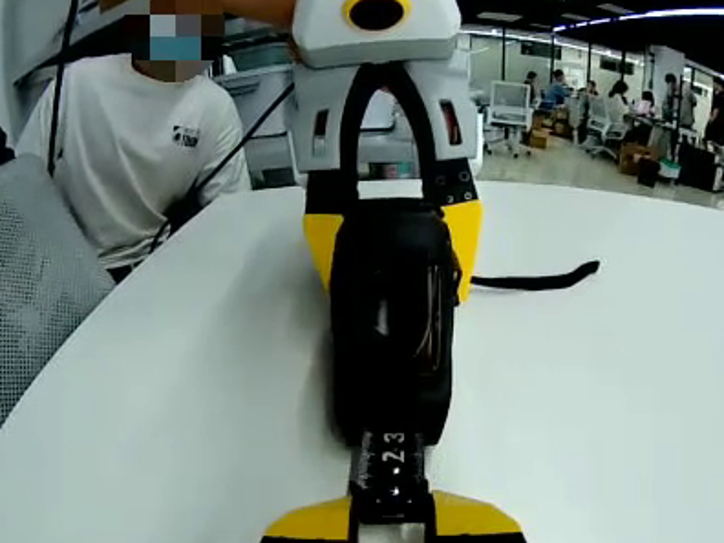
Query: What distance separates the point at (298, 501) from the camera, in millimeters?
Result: 129
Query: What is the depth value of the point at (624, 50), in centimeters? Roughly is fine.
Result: 418
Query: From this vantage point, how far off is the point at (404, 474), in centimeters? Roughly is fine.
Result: 12
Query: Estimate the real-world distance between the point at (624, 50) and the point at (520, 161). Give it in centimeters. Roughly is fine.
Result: 335
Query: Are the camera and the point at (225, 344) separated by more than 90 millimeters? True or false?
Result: True
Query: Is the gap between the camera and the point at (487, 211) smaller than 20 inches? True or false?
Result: True
